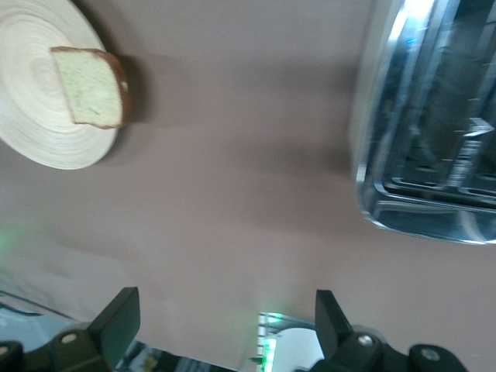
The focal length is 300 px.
1. Say the move that gets the fingers lined up with the bread. Answer in cm.
20.6 centimetres left, 17.9 centimetres up
2. Along the direction of approach, how far does the bread lie ahead of the tips in cm?
28.1 centimetres
